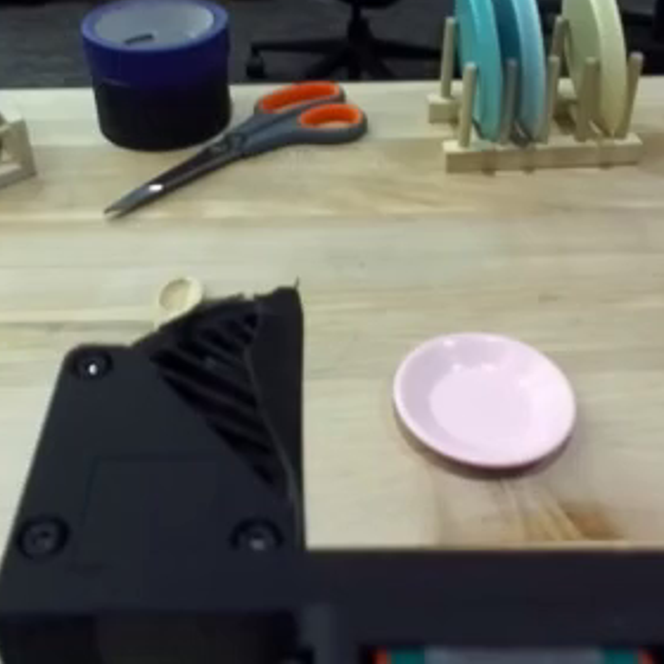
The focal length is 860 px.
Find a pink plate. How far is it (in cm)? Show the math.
Pixel: (482, 390)
Endpoints: (395, 390), (574, 410)
Apparent size = sqrt((574 - 395)**2 + (410 - 390)**2) = 180 px
Real size ~ 7.8 cm
Depth = focal length * real size / apparent size = 860 * 7.8 / 180 = 37.3 cm
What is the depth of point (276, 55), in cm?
268.3
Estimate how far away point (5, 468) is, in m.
0.37
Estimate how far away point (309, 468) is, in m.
0.37
